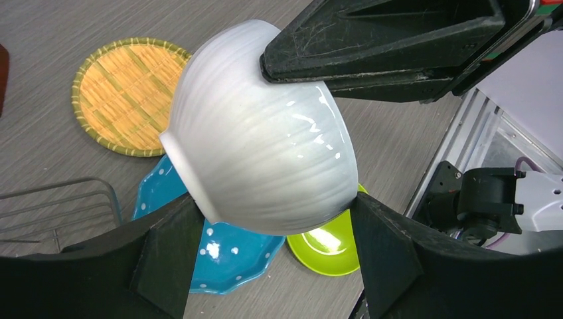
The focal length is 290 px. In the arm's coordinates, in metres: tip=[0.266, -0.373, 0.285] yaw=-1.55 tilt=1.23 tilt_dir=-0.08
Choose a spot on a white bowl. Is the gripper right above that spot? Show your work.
White bowl: pixel (255, 139)
Spot straight below the gripper: (275, 195)
Error right in the image: about -0.019 m
Error up in the image: about 0.011 m
Image right, in the arm's axes = (cos(yaw), sin(yaw)) = (cos(-1.55), sin(-1.55)) = (0.021, -1.000)
Image up, in the arm's axes = (-sin(yaw), cos(yaw)) = (1.000, 0.021)
Move = error right * image right + error up * image up = -0.019 * (0.021, -1.000) + 0.011 * (1.000, 0.021) = (0.011, 0.019) m
New position = tip + move = (0.266, -0.373) + (0.011, 0.019) = (0.277, -0.354) m
Distance to move = sqrt(0.011^2 + 0.019^2) = 0.022 m
Lined up (within 0.02 m)? 0.022 >= 0.02, so no
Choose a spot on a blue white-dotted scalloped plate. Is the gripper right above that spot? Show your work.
Blue white-dotted scalloped plate: pixel (237, 252)
Spot straight below the gripper: (275, 195)
Error right in the image: about 0.015 m, ignoring height (the point only appears left of the landing spot because of the viewpoint)
Error up in the image: about -0.020 m
Image right, in the arm's axes = (cos(yaw), sin(yaw)) = (cos(-1.55), sin(-1.55)) = (0.021, -1.000)
Image up, in the arm's axes = (-sin(yaw), cos(yaw)) = (1.000, 0.021)
Move = error right * image right + error up * image up = 0.015 * (0.021, -1.000) + (-0.020) * (1.000, 0.021) = (-0.020, -0.015) m
New position = tip + move = (0.266, -0.373) + (-0.020, -0.015) = (0.246, -0.388) m
Distance to move = sqrt((-0.020)^2 + (-0.015)^2) = 0.025 m
Lined up (within 0.02 m)? 0.025 >= 0.02, so no
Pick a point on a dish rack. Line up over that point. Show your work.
Dish rack: pixel (57, 214)
Spot straight below the gripper: (275, 195)
Error right in the image: about -0.204 m
Error up in the image: about 0.022 m, ignoring height (the point only appears below the landing spot because of the viewpoint)
Image right, in the arm's axes = (cos(yaw), sin(yaw)) = (cos(-1.55), sin(-1.55)) = (0.021, -1.000)
Image up, in the arm's axes = (-sin(yaw), cos(yaw)) = (1.000, 0.021)
Move = error right * image right + error up * image up = -0.204 * (0.021, -1.000) + 0.022 * (1.000, 0.021) = (0.018, 0.204) m
New position = tip + move = (0.266, -0.373) + (0.018, 0.204) = (0.284, -0.169) m
Distance to move = sqrt(0.018^2 + 0.204^2) = 0.205 m
Lined up before the move (within 0.02 m)? 0.205 >= 0.02, so no
